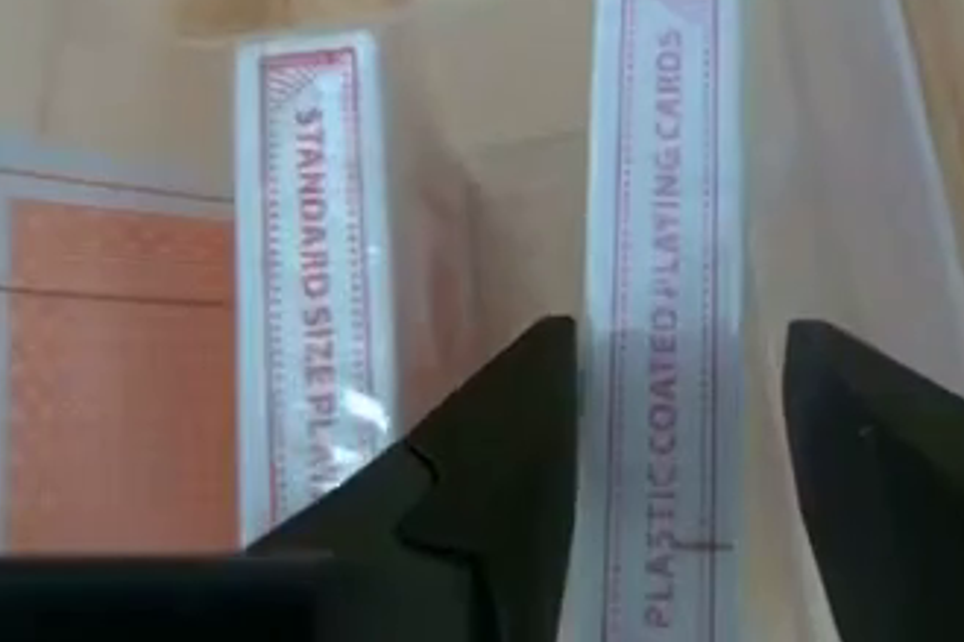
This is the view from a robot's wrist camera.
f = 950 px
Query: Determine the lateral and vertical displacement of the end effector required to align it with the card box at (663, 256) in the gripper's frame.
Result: left: 0.3 centimeters, up: 1.2 centimeters
